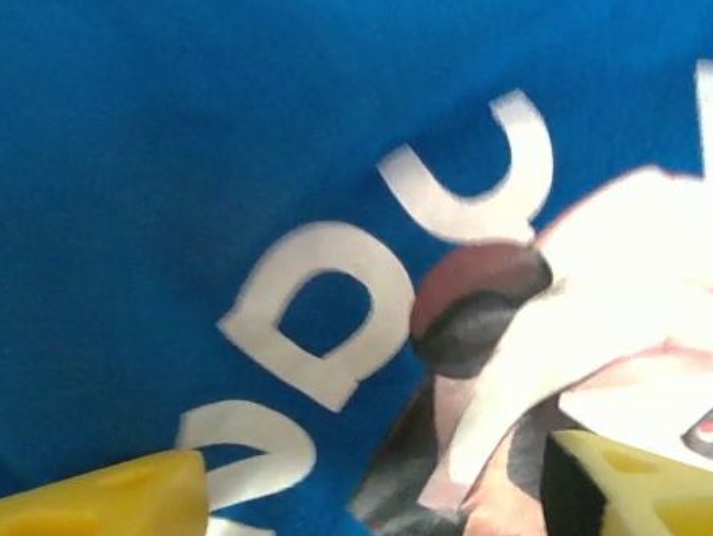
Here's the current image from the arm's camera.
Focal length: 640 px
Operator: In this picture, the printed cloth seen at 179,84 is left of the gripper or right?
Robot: Left
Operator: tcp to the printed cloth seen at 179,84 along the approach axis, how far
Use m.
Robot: About 0.027 meters
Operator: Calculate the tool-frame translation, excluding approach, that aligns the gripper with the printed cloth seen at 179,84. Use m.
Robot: Left by 0.030 meters; up by 0.050 meters
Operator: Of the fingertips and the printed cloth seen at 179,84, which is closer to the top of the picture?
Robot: The printed cloth seen at 179,84
